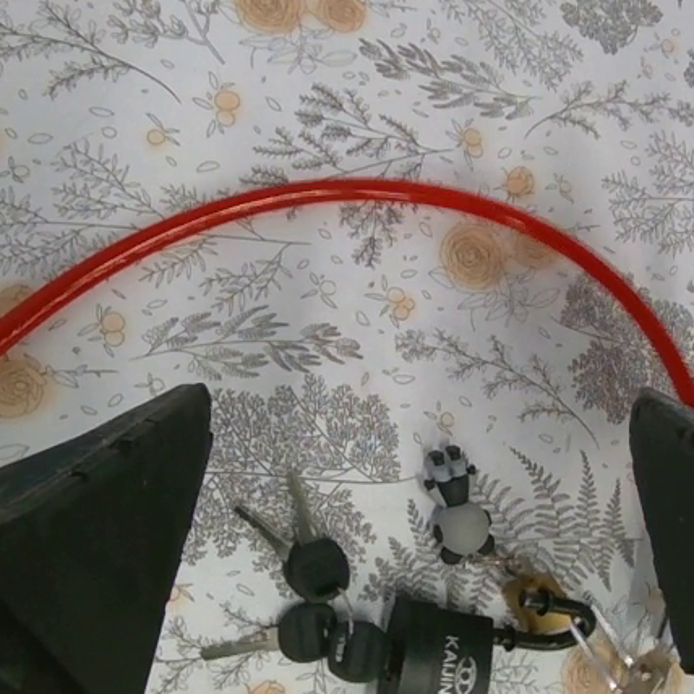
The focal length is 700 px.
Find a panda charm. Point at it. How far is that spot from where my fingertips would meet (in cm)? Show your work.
Where the fingertips would meet: at (414, 400), depth ≈ 14.9 cm
Panda charm: at (462, 522), depth ≈ 35.8 cm
Forward = object depth − fingertip depth = 35.8 − 14.9 = 20.9 cm
Right of the fingertips ≈ 2.2 cm
Down from the fingertips ≈ 8.9 cm
Straight-line distance = √(forward² + right² + down²) = √(20.9² + 2.2² + 8.9²) = 22.8 cm
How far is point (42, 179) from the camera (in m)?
0.338
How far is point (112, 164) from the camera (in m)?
0.349
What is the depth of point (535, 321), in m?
0.401
